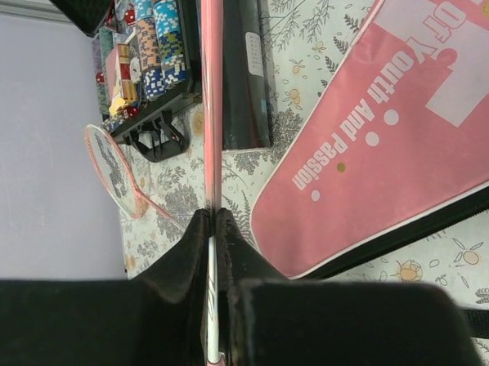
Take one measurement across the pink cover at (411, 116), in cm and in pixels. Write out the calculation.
Physical size ≈ 14.4 cm
Opposite edges: (367, 25), (452, 201)
Apparent size = √((452 − 367)² + (201 − 25)²) = 195 px
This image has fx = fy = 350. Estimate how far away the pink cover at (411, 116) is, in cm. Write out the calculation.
Depth = focal length × physical size / apparent size = 350 × 14.4 / 195 = 25.8 cm
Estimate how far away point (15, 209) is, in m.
0.781
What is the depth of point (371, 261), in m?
0.305
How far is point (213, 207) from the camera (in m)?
0.143
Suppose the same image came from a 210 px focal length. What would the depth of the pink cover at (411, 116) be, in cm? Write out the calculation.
Depth = focal length × physical size / apparent size = 210 × 14.4 / 195 = 15.5 cm
